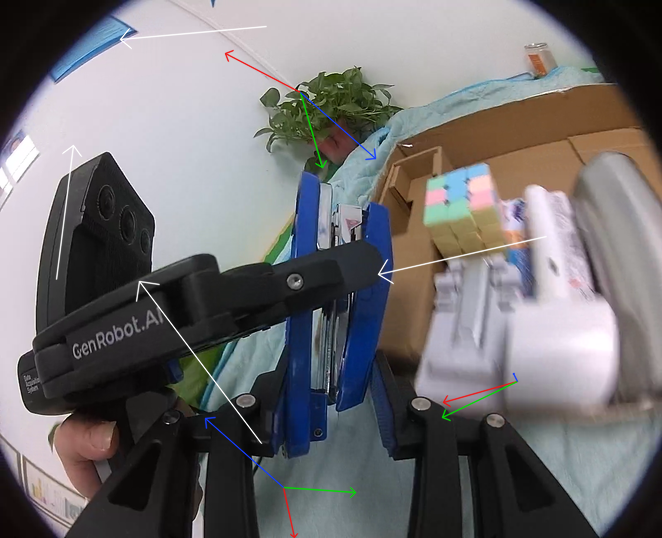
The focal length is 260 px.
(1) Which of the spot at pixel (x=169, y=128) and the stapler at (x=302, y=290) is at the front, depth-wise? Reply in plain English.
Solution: The stapler at (x=302, y=290) is nearer.
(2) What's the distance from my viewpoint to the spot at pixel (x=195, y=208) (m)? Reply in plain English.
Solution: That's 0.623 metres.
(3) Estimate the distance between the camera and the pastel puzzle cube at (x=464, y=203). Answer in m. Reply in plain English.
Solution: Approximately 0.149 metres.
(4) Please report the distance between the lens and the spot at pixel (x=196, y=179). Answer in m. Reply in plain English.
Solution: Roughly 0.618 metres.
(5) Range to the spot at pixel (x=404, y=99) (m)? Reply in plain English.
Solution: The depth is 0.705 metres.
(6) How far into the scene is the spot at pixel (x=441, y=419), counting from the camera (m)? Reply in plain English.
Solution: Depth: 0.066 metres.
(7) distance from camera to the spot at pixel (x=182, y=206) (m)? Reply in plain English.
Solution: 0.594 metres.
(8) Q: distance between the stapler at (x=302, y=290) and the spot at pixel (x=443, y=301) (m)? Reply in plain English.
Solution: Best guess: 0.110 metres.
